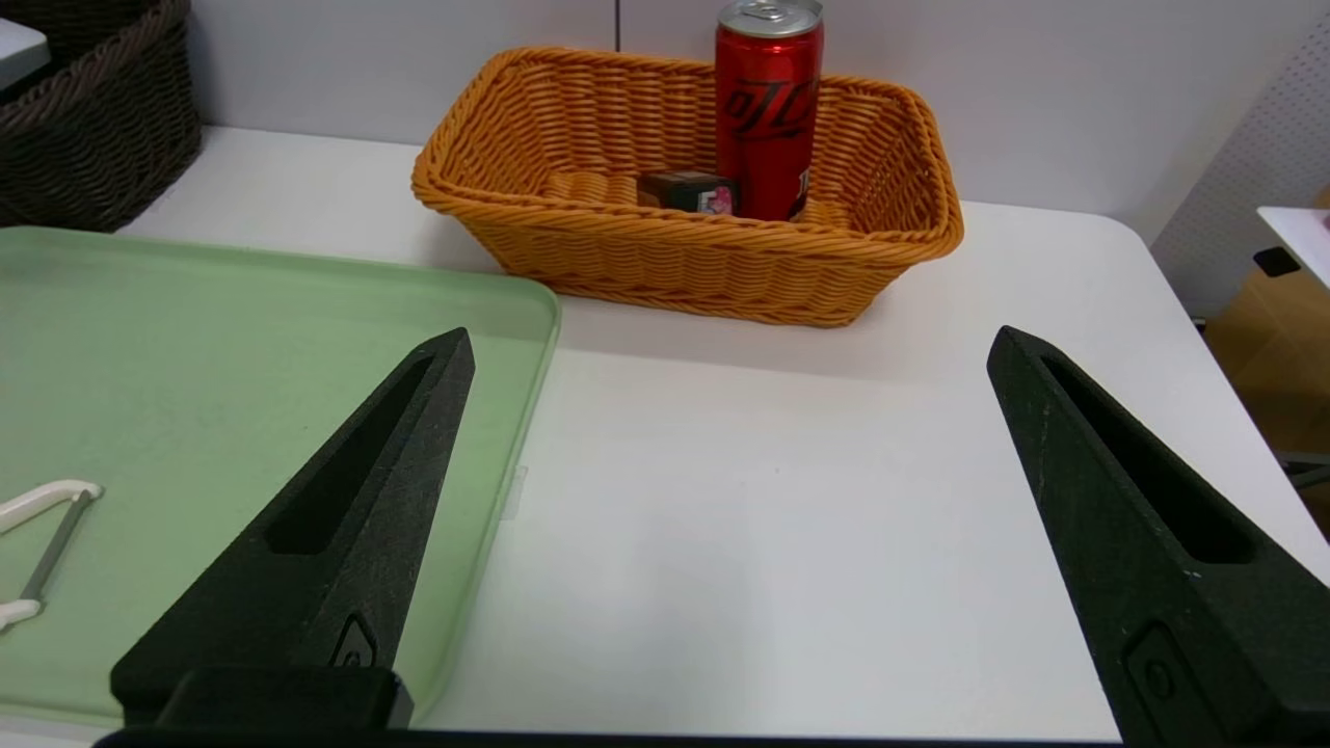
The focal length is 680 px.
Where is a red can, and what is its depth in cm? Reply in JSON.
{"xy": [769, 32], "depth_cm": 32.8}
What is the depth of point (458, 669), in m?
0.267
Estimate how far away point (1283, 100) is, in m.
1.132
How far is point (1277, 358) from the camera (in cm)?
153.6
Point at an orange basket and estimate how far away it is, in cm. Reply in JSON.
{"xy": [569, 121], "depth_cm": 48.6}
